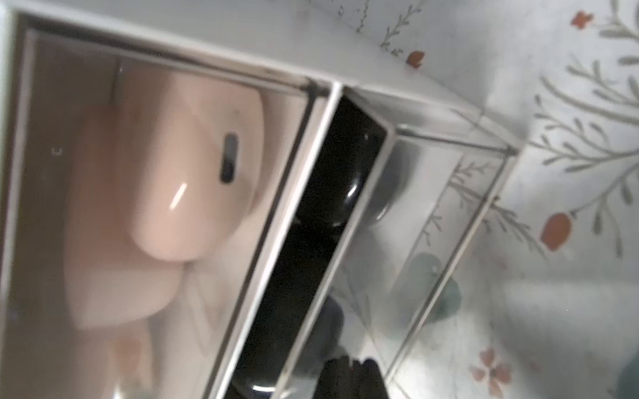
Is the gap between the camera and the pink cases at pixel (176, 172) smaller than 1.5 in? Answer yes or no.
no
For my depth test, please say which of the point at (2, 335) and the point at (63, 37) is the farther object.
My answer is the point at (2, 335).
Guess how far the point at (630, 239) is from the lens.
3.0 in.
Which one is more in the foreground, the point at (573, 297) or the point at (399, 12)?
The point at (573, 297) is the nearer one.
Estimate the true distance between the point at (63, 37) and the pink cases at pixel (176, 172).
About 1.1 in.
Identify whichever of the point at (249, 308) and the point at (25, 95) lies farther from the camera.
The point at (249, 308) sits farther back.
